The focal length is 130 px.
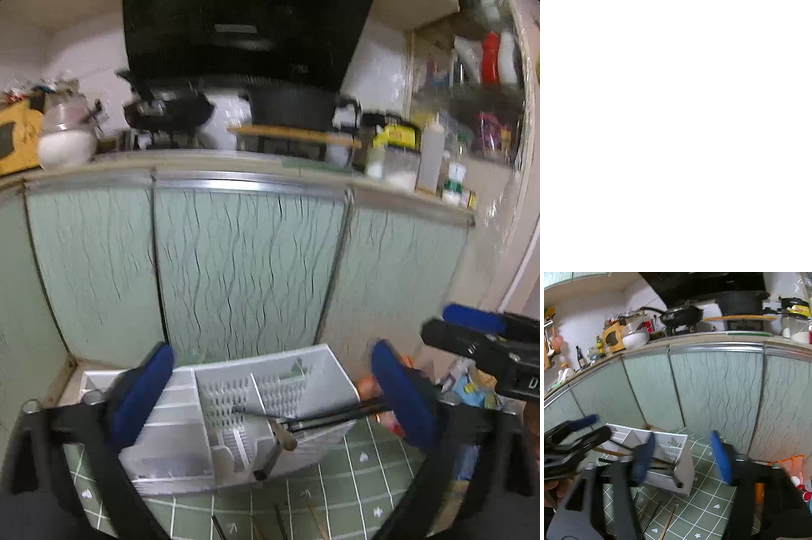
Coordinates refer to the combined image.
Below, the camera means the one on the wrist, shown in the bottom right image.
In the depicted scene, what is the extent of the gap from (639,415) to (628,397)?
21.2 cm

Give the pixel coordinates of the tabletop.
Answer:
(704, 336)

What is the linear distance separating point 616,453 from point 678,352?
524mm

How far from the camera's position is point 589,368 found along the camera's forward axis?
0.656 m

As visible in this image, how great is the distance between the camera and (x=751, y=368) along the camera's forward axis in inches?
16.50

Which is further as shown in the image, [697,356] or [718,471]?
[697,356]

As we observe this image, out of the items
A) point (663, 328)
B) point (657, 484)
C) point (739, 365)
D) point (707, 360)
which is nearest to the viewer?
point (657, 484)

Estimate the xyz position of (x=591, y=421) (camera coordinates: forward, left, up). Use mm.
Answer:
(187, 155, -28)

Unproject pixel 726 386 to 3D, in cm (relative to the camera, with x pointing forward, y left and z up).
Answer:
(53.2, -21.4, 8.9)

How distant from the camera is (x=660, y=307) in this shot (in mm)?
999

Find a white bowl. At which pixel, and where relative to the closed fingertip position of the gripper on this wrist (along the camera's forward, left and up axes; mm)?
(635,339), offset (563, 278, 454)

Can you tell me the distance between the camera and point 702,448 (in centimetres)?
41.5

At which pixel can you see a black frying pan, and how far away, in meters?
[681,316], 0.640 meters

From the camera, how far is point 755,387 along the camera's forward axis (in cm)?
44.8

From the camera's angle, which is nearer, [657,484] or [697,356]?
[657,484]

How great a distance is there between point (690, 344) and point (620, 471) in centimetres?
55.5

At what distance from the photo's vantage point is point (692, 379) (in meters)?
0.615

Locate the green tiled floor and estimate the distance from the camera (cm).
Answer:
(704,509), 24.3 cm

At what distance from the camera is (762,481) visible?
0.059 metres

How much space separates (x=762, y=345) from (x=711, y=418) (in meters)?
0.462

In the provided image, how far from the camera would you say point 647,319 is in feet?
3.474
